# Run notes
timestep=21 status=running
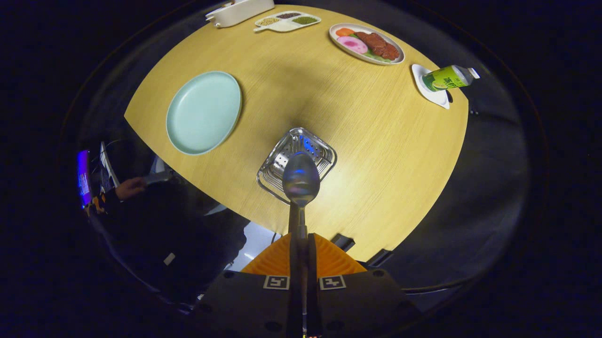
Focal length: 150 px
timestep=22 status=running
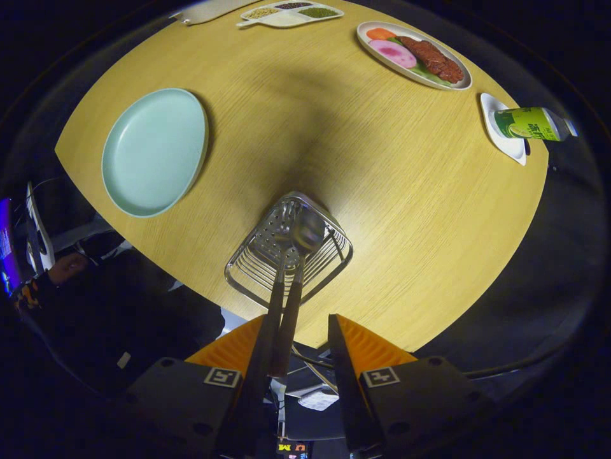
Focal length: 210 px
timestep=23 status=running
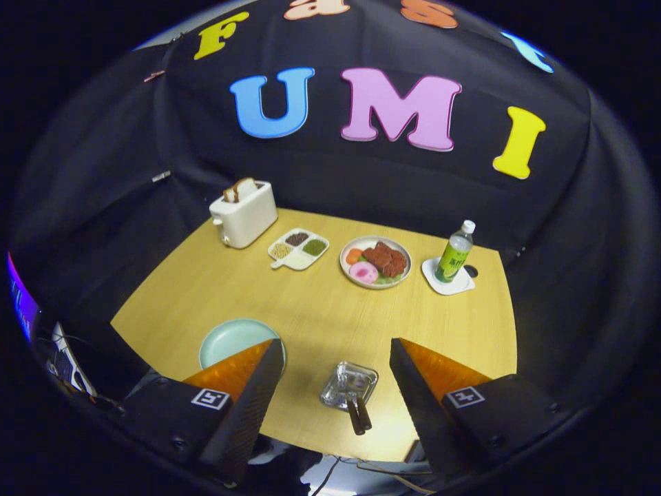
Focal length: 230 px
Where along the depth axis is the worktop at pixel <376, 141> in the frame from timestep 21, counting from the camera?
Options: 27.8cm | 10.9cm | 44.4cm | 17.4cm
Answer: 27.8cm
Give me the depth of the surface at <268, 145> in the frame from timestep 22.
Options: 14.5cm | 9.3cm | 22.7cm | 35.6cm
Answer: 22.7cm
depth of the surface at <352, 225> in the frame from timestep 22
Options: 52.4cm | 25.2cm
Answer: 25.2cm
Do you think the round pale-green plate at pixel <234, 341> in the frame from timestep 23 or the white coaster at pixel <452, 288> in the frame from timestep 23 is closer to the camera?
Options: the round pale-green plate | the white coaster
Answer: the round pale-green plate
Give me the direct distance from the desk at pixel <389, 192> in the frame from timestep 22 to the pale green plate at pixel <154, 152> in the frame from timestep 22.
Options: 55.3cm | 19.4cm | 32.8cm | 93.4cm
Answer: 32.8cm
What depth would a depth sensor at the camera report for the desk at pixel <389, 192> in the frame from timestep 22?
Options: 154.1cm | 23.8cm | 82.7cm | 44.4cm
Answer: 23.8cm
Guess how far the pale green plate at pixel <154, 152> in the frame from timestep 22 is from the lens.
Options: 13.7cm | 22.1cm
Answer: 22.1cm
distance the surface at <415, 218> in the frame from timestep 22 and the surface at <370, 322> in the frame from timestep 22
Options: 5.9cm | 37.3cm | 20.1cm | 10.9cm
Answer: 20.1cm
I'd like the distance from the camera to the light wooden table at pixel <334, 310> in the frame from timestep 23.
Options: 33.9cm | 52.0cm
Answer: 52.0cm
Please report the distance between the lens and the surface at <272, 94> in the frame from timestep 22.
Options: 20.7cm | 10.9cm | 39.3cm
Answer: 20.7cm
